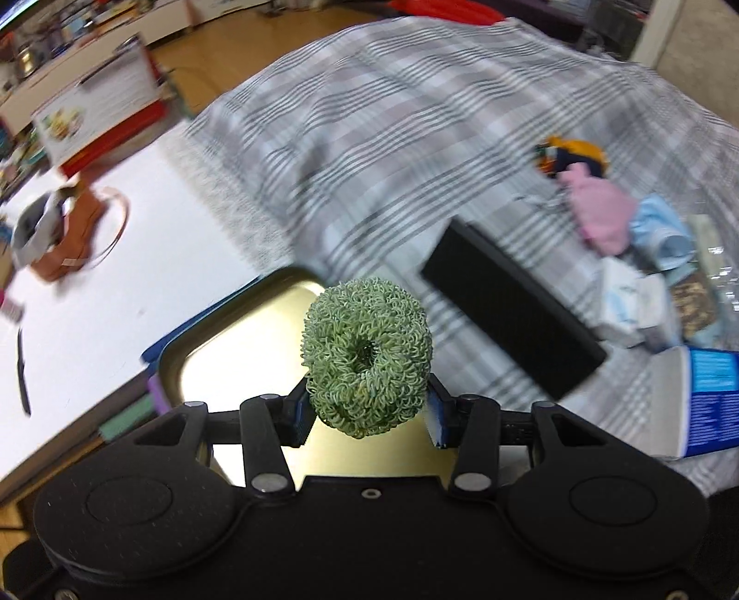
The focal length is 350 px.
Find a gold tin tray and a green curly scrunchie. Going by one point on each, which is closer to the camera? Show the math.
Gold tin tray: pixel (242, 351), depth ≈ 32.4 cm
Green curly scrunchie: pixel (365, 349), depth ≈ 11.9 cm
Comparison: 11.9 < 32.4
Answer: green curly scrunchie
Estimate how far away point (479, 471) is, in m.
0.06
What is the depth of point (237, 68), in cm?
120.9
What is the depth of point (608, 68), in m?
0.41
